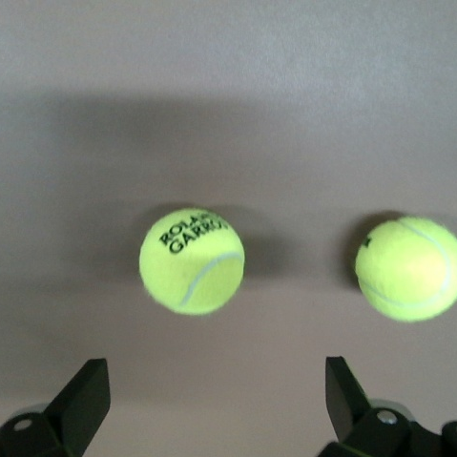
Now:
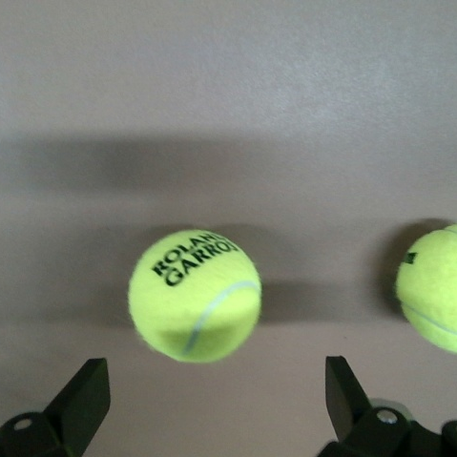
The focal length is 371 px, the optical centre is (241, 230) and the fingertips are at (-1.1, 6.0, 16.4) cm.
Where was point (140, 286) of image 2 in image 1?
[149, 252]
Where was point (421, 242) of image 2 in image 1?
[376, 230]
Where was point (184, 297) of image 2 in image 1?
[183, 262]
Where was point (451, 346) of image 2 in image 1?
[390, 313]
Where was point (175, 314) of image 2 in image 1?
[175, 275]
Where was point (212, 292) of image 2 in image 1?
[205, 260]
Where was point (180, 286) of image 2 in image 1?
[181, 254]
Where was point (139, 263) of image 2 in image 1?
[149, 234]
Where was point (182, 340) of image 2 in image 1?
[180, 296]
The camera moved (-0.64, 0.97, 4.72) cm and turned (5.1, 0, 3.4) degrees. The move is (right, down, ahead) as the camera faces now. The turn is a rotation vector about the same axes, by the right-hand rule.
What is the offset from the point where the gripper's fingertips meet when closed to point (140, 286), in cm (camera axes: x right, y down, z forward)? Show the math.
Same point in image 1: (149, 252)
Lens distortion: small
Without the rotation = (149, 252) rotated by (-5.1, 0, -3.4) degrees = (151, 291)
Parallax in x = 151 - 140 = 11 px
Pixels from centre = 151 - 241 = -90 px
Depth = (focal length * move right - pixels from centre * move ahead) / parallax = (371 * (-0.64) - (-90) * 4.72) / 11 = (-237.44 - (-424.8)) / 11 = 187.36 / 11 = 17.0 cm
Right of the camera = (x - centre x) * depth / focal length = (140 - 241) * 17.0 / 371 = -4.6 cm
Down from the camera = (y - centre y) * depth / focal length = (286 - 230) * 17.0 / 371 = 2.6 cm
From the fingertips = (right, down, depth) - fingertips = (-4.6, 2.6, 17.0) - (-1.1, 6.0, 16.4) = (-3.5, -3.4, 0.6) cm
Between the fingers? no
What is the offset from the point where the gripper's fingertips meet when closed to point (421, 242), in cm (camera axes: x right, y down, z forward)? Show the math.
Same point in image 1: (376, 230)
Lens distortion: small
Without the rotation = (376, 230) rotated by (-5.1, 0, -3.4) degrees = (377, 255)
Parallax in x = 377 - 421 = -44 px
Pixels from centre = 377 - 241 = 136 px
Depth = (focal length * move right - pixels from centre * move ahead) / parallax = (371 * (-0.64) - 136 * 4.72) / (-44) = (-237.44 - 641.92) / (-44) = -879.36 / (-44) = 20.0 cm
Right of the camera = (x - centre x) * depth / focal length = (421 - 241) * 20.0 / 371 = 9.7 cm
Down from the camera = (y - centre y) * depth / focal length = (242 - 230) * 20.0 / 371 = 0.6 cm
From the fingertips = (right, down, depth) - fingertips = (9.7, 0.6, 20.0) - (-1.1, 6.0, 16.4) = (10.8, -5.4, 3.6) cm
Between the fingers? no
